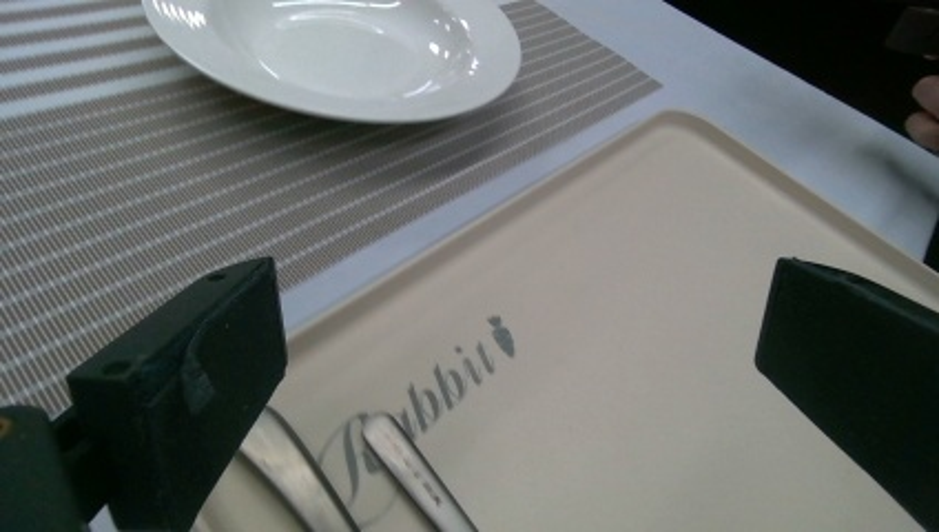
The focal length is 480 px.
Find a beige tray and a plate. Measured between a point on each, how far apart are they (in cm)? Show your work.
Beige tray: pixel (623, 428), depth ≈ 19.8 cm
Plate: pixel (382, 60), depth ≈ 31.2 cm
Difference across the image ≈ 23.4 cm
Depth difference = 31.2 − 19.8 = 11.4 cm
Straight-line distance = √(difference across the image² + depth difference²) = √(23.4² + 11.4²) = 26.0 cm
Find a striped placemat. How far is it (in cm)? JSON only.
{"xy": [171, 180], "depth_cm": 22.1}
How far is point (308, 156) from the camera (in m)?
0.252
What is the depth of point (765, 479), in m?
0.200
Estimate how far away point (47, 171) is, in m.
0.208
